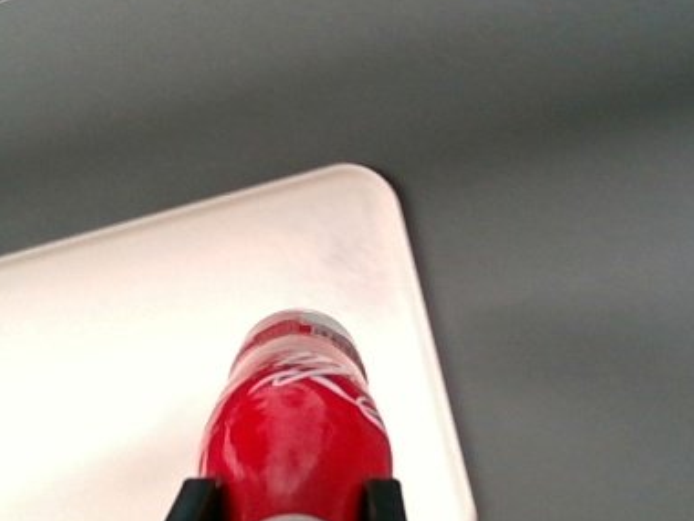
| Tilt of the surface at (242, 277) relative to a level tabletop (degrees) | 0 |
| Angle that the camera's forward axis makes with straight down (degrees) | 5 |
